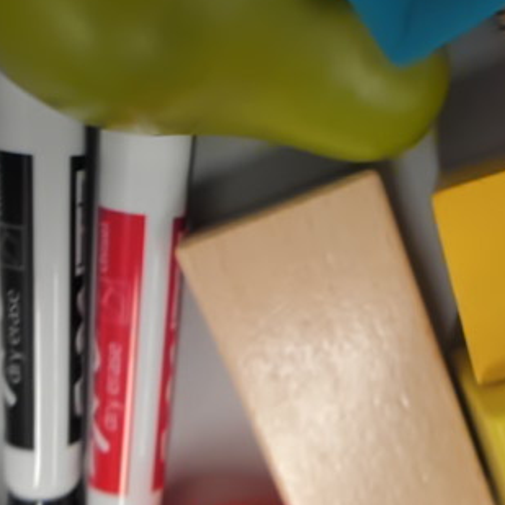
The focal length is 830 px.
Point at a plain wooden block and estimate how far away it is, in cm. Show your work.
Pixel: (304, 286)
Edge pixels: (253, 423), (440, 354)
Span in the image = √((440 − 253)² + (423 − 354)²) = 199 px
Actual span ≈ 4.3 cm
Distance from the camera = focal length × actual span ÷ span in the image = 830 × 4.3 ÷ 199 = 17.9 cm
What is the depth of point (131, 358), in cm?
18.0
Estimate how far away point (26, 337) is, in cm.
17.8
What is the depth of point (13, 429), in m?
0.18
